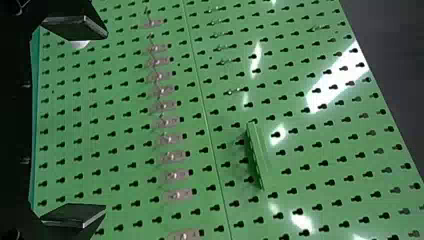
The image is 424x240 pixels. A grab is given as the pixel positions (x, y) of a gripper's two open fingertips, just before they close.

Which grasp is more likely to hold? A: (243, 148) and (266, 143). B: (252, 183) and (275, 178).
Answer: A

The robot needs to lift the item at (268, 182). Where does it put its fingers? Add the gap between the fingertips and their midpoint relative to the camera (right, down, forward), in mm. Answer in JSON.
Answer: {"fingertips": [[249, 158], [265, 154]], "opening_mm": 39, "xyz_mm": [107, 84, 526]}

